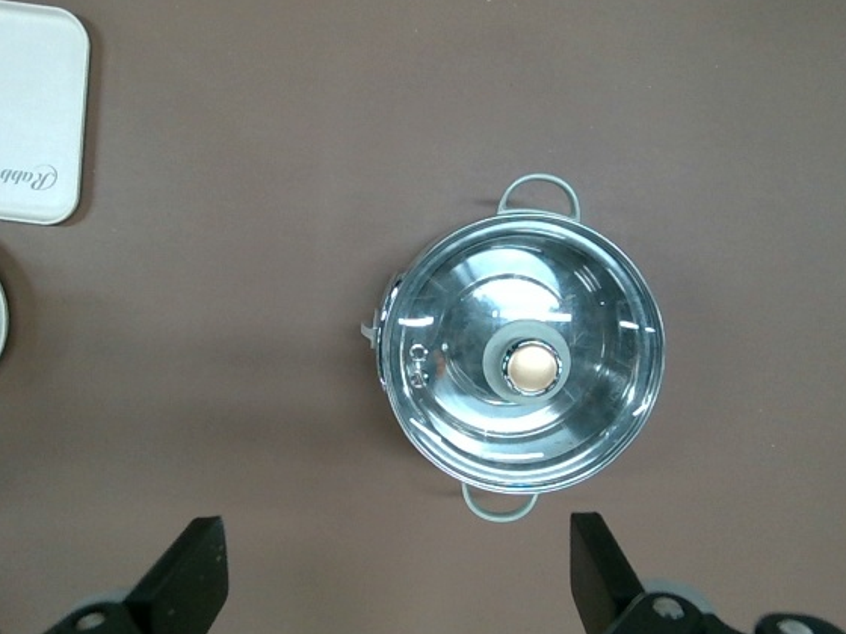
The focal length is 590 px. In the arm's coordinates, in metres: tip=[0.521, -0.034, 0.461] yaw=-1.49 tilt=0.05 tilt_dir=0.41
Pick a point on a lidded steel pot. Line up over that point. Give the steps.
Lidded steel pot: pixel (524, 364)
Spot straight below the gripper: (427, 355)
Offset right in the picture ≈ 0.075 m
Offset up in the picture ≈ 0.000 m
Picture right, in the arm's axes = (cos(yaw), sin(yaw)) = (cos(-1.49), sin(-1.49)) = (0.081, -0.997)
Picture up, in the arm's axes = (-sin(yaw), cos(yaw)) = (0.997, 0.081)
Move = offset right × picture right + offset up × picture up = 0.075 × (0.081, -0.997) + 0.000 × (0.997, 0.081) = (0.006, -0.075) m
Target = tip + move = (0.521, -0.034) + (0.006, -0.075) = (0.527, -0.109) m
Distance to move = √(0.006² + (-0.075)²) = 0.075 m
Lined up to begin with (within 0.02 m)? 0.075 ≥ 0.02, so no
